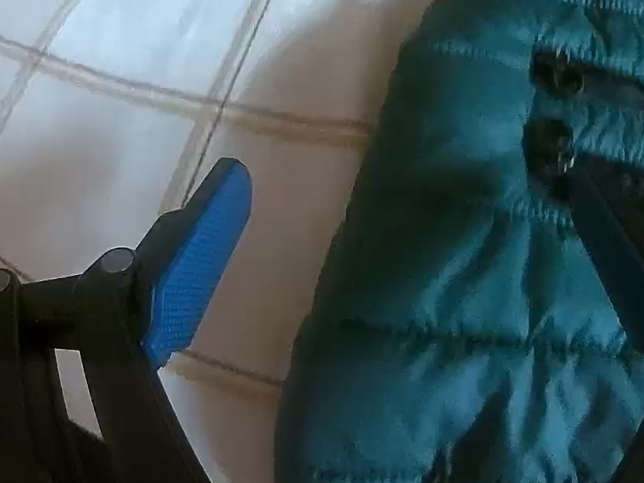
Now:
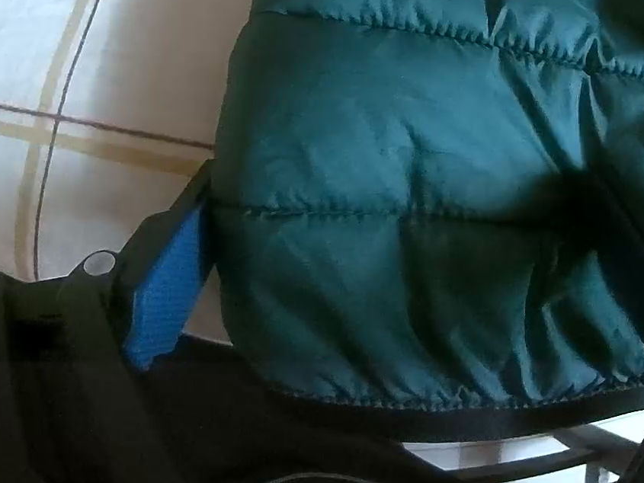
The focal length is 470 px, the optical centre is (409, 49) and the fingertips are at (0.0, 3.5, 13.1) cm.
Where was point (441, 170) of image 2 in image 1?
[463, 450]
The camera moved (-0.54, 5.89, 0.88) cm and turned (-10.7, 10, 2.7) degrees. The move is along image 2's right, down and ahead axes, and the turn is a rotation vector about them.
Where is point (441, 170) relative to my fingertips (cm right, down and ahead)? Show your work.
In image 1: (463, 450)
Lens distortion: too large to triangulate
Depth by eye ≈ 9.5 cm
Right of the camera = (x - centre x) × depth / focal length = (441 - 409) × 9.5 / 470 = 0.6 cm
Down from the camera = (y - centre y) × depth / focal length = (170 - 49) × 9.5 / 470 = 2.4 cm
Offset = (right, down, depth) - fingertips = (0.6, 2.4, 9.5) - (0.0, 3.5, 13.1) = (0.6, -1.1, -3.6) cm
Is that point where the fingertips would close? no
